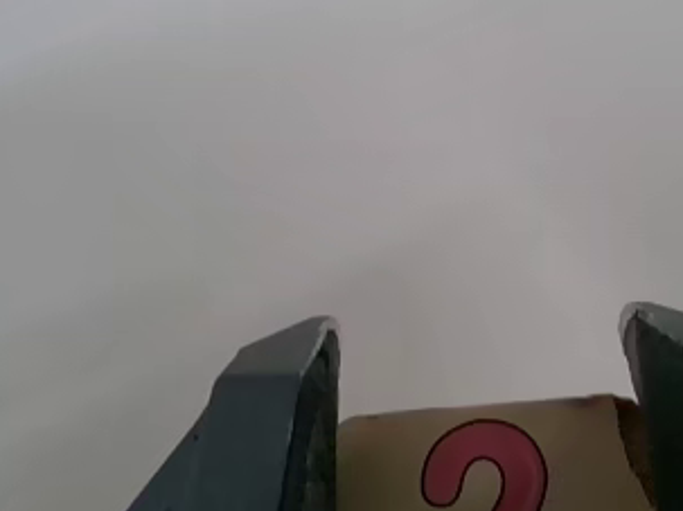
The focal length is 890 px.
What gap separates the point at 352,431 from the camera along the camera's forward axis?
9.6cm

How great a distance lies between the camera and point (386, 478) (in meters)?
0.09

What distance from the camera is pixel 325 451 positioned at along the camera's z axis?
0.277ft

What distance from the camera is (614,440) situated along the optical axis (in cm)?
9.3

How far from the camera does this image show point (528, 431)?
9.3cm

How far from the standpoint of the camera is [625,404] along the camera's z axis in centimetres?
9.4

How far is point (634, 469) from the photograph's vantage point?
9.2cm

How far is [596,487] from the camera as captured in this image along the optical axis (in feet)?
0.30

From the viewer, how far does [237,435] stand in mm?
71
